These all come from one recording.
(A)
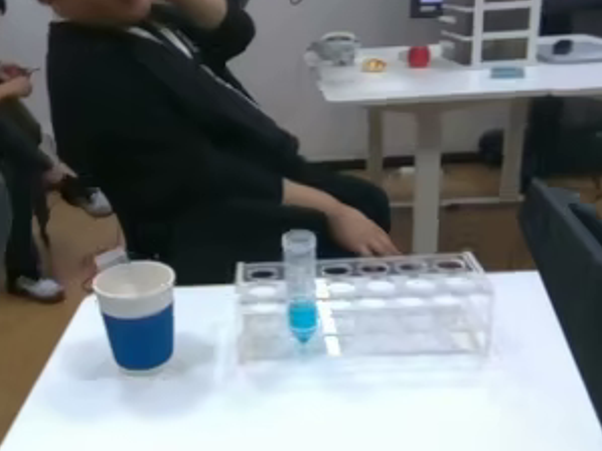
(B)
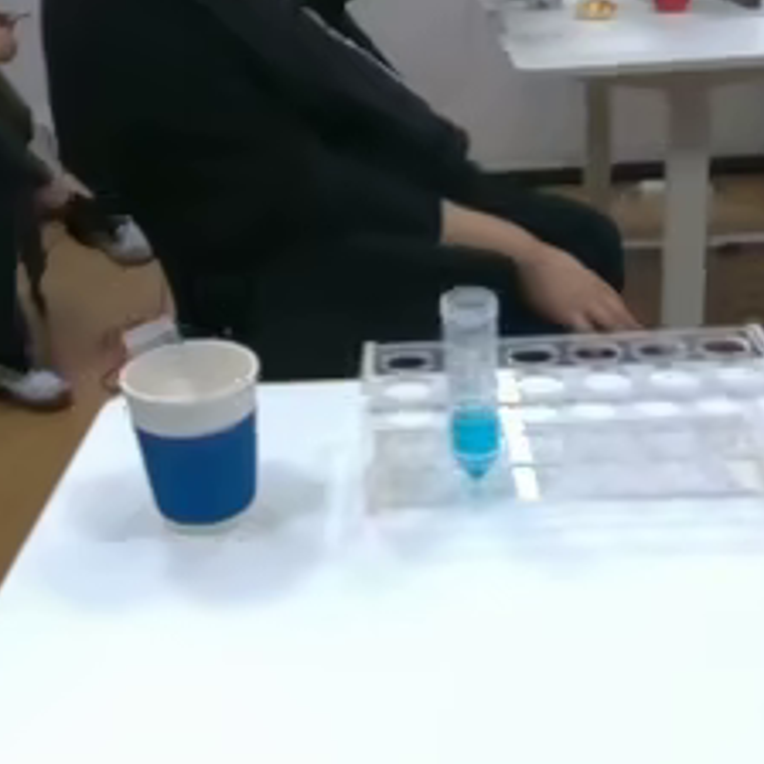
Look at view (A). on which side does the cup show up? left
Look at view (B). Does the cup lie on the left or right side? left
